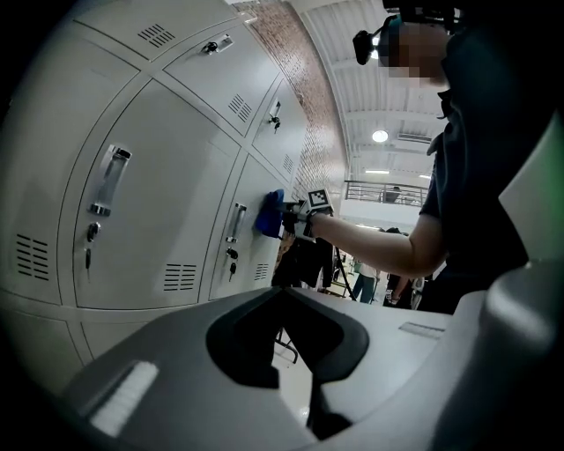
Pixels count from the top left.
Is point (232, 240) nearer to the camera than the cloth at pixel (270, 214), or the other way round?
Point (232, 240).
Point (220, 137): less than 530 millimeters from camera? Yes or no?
Yes.
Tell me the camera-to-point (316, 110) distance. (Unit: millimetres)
Approx. 1878 millimeters.
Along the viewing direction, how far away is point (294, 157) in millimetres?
Approx. 580 millimeters.
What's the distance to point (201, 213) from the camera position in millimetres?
Approx. 263 millimeters.
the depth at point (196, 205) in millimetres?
Approx. 251 millimeters.
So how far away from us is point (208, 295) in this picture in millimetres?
Approx. 296 millimeters.
